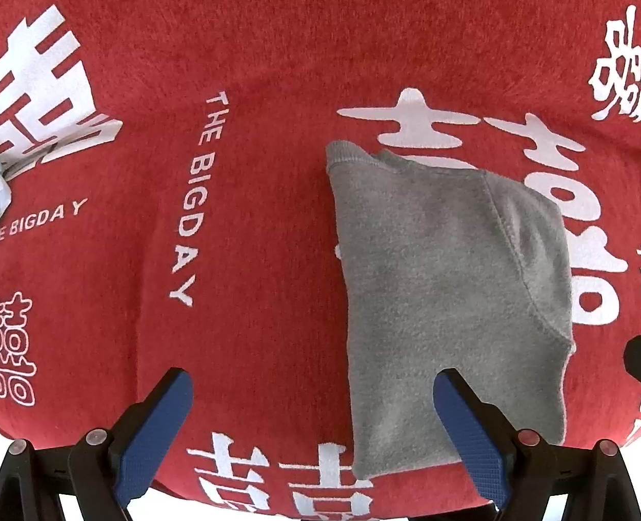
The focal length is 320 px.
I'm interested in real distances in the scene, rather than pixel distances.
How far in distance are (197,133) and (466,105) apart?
372 mm

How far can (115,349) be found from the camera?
312 mm

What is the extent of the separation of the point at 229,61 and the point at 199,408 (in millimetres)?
386

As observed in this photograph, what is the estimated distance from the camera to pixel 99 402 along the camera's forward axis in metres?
0.291

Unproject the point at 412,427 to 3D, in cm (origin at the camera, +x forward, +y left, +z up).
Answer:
(22.2, -7.6, -13.3)

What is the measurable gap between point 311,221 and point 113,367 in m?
0.291

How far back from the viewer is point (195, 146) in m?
0.383

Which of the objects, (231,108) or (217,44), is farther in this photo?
(231,108)

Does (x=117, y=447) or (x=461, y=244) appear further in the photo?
(x=461, y=244)

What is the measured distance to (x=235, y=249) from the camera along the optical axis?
0.320 metres

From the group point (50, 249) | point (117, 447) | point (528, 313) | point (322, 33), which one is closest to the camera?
point (117, 447)

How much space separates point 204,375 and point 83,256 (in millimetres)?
241

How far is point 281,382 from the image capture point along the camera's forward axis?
27.6cm

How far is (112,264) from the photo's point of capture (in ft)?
1.113

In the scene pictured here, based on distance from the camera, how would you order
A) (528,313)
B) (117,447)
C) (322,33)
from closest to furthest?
(117,447) < (528,313) < (322,33)

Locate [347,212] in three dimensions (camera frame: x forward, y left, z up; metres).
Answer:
(0.270, -0.023, 0.041)

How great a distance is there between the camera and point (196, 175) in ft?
1.196

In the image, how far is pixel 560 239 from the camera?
0.837 feet

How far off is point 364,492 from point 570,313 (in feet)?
0.896

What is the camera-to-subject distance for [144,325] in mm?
320

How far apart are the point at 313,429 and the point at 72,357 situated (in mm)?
318

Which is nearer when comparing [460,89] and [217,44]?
[217,44]

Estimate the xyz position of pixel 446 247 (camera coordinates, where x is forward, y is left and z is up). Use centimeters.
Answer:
(25.2, -10.6, 1.2)
